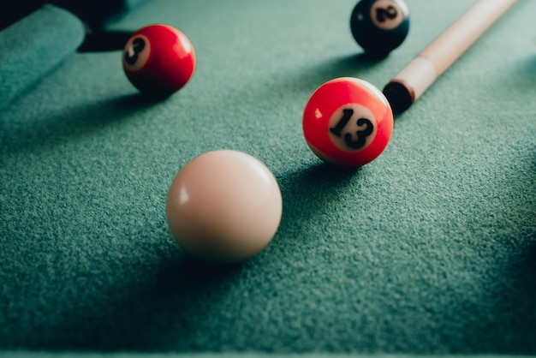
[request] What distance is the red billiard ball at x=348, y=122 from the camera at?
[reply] Approx. 23.1 cm
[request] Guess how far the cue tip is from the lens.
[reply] Approx. 28.2 cm
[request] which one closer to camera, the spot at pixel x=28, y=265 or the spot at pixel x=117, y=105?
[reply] The spot at pixel x=28, y=265
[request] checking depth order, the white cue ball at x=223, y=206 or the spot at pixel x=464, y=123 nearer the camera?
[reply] The white cue ball at x=223, y=206
